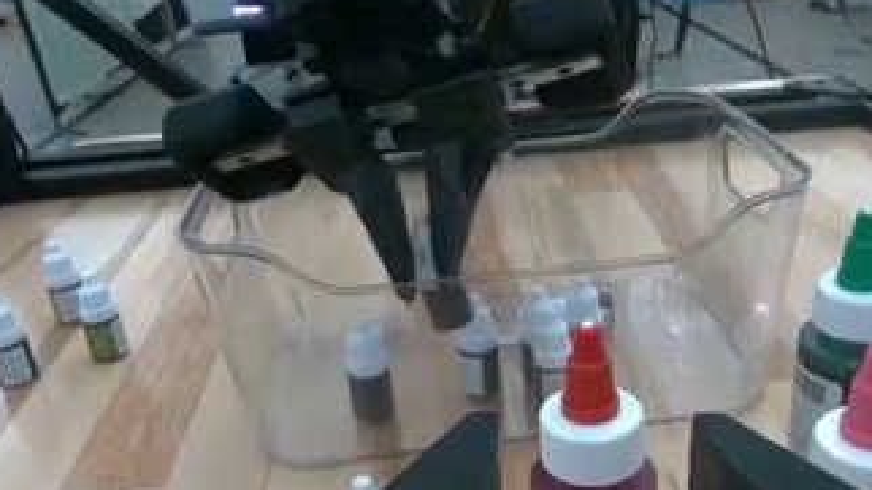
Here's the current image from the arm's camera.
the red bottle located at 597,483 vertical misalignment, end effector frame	down 6.6 centimeters
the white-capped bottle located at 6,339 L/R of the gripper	left
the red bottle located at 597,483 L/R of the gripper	right
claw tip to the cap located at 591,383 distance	11.3 centimeters
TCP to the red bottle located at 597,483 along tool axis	9.4 centimeters
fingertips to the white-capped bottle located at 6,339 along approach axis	30.9 centimeters
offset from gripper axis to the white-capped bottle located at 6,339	left 26.7 centimeters / down 12.2 centimeters
